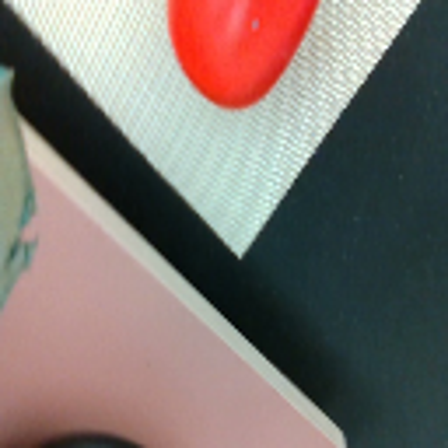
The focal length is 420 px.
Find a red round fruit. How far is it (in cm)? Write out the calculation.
Location: (239, 43)
Endpoints: (176, 54), (292, 54)
Apparent span = 292 - 176 = 116 px
Physical span ≈ 3.8 cm
Distance from the camera = focal length · physical span / apparent span = 420 · 3.8 / 116 = 13.8 cm
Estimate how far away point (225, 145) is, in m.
0.184
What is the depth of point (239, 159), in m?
0.186
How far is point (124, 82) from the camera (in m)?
0.176
